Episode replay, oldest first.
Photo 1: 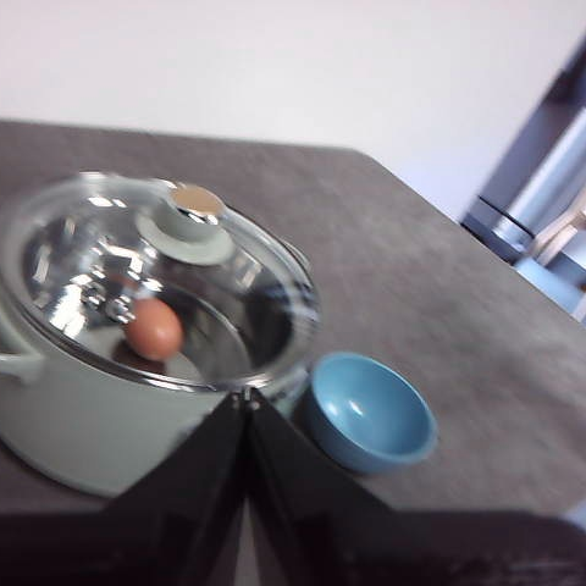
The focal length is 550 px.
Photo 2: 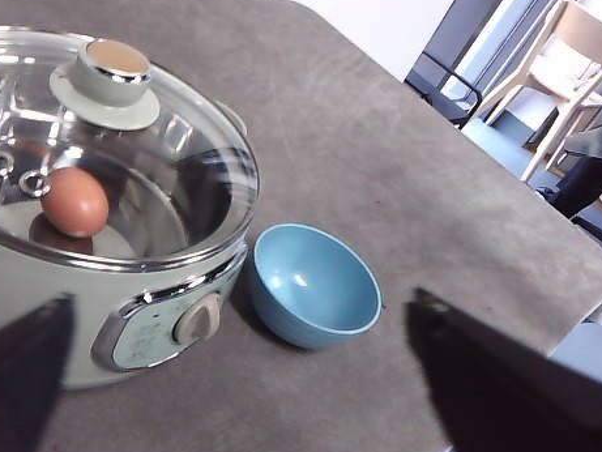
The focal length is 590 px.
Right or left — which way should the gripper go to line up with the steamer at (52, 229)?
left
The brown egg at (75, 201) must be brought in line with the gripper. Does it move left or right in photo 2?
right
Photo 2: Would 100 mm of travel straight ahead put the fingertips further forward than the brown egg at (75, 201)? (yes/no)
No
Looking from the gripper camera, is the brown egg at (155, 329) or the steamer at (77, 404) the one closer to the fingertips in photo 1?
steamer
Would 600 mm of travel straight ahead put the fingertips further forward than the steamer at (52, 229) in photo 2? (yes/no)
Yes
